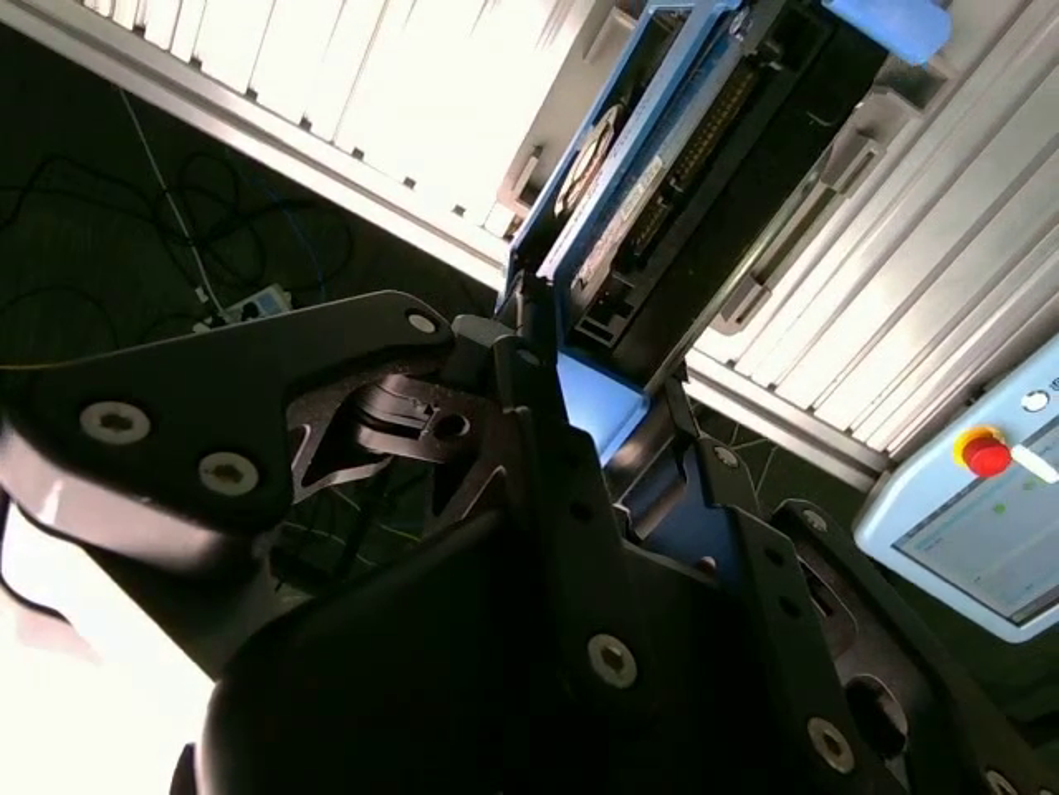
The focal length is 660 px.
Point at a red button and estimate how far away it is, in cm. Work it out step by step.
Location: (987, 456)
Edge pixels: (972, 471), (1002, 440)
Apparent span = sqrt((1002 - 972)^2 + (471 - 440)^2) = 43 px
Physical span ≈ 3.0 cm
Depth = focal length * physical span / apparent span = 660 * 3.0 / 43 = 46.0 cm
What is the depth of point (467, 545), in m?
0.082
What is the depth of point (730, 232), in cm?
13.3
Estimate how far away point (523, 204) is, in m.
0.444
